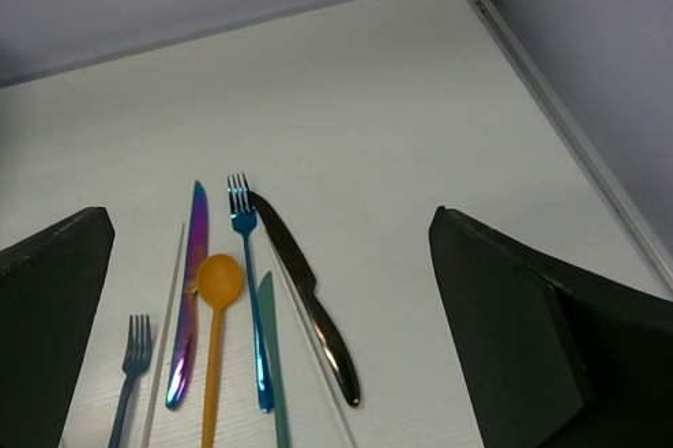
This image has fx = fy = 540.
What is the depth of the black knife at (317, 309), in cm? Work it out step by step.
True size ~ 19.4 cm
Edge pixels: (265, 199), (360, 401)
Apparent size = sqrt((360 - 265)**2 + (401 - 199)**2) = 223 px
Distance from the camera = focal length * true size / apparent size = 540 * 19.4 / 223 = 47.0 cm
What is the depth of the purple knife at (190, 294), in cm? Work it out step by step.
True size ~ 19.8 cm
Edge pixels: (176, 408), (204, 190)
Apparent size = sqrt((204 - 176)**2 + (408 - 190)**2) = 220 px
Distance from the camera = focal length * true size / apparent size = 540 * 19.8 / 220 = 48.6 cm
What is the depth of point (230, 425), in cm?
39.6
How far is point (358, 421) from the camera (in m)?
0.382
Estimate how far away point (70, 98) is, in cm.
66.8
